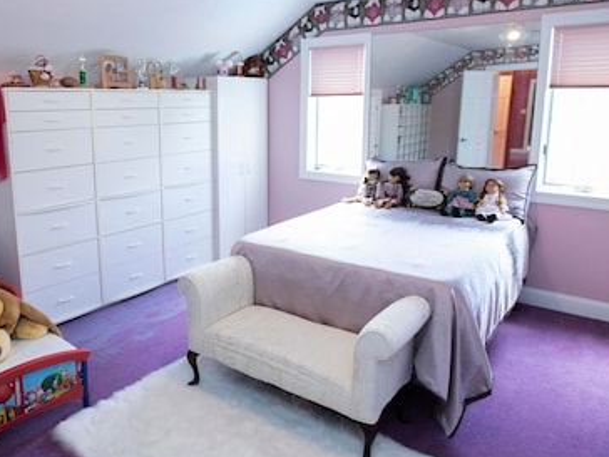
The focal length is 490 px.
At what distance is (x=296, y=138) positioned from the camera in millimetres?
5083

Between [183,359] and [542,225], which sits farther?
[542,225]

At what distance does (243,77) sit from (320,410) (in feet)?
10.6

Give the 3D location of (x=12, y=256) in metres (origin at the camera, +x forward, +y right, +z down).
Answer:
(3.22, -2.07, 0.21)

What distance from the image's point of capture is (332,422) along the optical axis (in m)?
2.62

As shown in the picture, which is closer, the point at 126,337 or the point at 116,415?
the point at 116,415

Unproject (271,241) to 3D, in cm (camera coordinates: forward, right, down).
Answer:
(308, -22, 8)

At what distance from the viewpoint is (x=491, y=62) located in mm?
4020

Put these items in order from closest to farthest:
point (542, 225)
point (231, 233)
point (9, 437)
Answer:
point (9, 437), point (542, 225), point (231, 233)

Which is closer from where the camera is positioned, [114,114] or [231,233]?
[114,114]

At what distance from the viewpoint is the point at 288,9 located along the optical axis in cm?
452

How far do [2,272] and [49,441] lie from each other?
1630mm

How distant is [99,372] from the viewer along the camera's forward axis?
2924mm

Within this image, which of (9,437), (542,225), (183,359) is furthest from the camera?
(542,225)

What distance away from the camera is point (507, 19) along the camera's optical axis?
12.8ft

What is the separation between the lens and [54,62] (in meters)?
3.39

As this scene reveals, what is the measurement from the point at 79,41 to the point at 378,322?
114 inches

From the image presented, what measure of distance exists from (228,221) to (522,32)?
2.97 metres

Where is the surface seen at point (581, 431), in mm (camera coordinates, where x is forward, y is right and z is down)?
(2764, 1343, 989)

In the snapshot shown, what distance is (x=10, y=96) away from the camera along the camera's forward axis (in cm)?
288

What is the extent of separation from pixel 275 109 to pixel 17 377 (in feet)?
12.1

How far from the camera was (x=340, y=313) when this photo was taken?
110 inches

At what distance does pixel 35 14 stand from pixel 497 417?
3608 millimetres
